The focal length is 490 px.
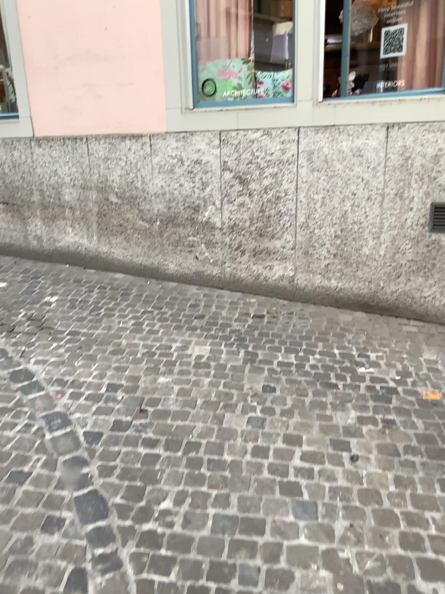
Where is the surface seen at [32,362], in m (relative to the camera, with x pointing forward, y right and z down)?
(2.96, -1.14, 0.39)

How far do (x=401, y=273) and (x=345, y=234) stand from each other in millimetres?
498

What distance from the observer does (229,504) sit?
6.39 feet

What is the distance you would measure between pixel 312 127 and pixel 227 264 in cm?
127

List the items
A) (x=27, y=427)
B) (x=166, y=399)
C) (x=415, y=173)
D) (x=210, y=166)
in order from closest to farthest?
(x=27, y=427) < (x=166, y=399) < (x=415, y=173) < (x=210, y=166)

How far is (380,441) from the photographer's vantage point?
7.47ft

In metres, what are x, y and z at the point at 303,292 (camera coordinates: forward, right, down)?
(3.96, 0.65, -0.04)

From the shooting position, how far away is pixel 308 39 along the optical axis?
3.44 metres

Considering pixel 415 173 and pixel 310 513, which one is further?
pixel 415 173

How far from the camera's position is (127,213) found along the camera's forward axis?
14.4 ft

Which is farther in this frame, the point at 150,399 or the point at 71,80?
the point at 71,80

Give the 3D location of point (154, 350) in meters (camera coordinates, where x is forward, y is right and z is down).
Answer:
(3.13, -0.43, 0.34)

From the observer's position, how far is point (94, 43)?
4049mm

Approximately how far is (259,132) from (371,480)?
2.67m

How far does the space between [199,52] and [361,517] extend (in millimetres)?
3637

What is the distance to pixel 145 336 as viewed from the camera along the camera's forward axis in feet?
10.9

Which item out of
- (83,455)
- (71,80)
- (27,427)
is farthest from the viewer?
(71,80)

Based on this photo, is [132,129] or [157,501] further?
[132,129]

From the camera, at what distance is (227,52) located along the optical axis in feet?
13.3

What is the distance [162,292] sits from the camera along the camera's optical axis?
4.08 metres

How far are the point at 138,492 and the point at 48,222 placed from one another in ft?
11.0

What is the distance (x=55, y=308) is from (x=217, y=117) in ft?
6.35

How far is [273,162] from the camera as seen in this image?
3783 millimetres
